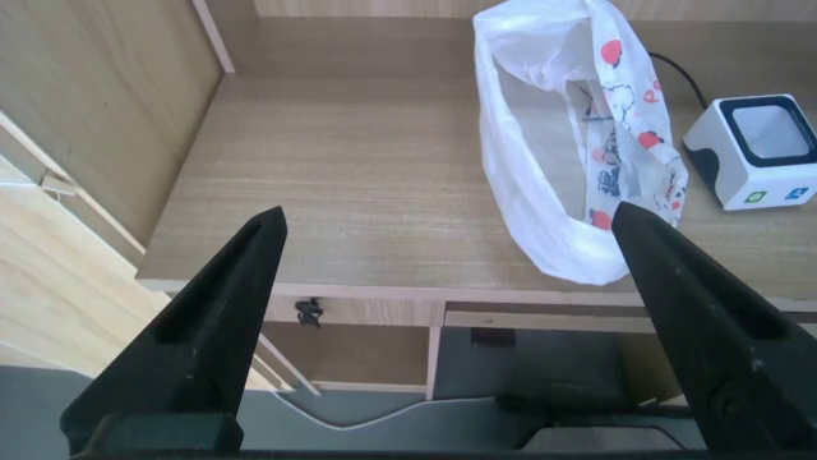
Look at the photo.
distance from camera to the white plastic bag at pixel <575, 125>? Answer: About 0.513 m.
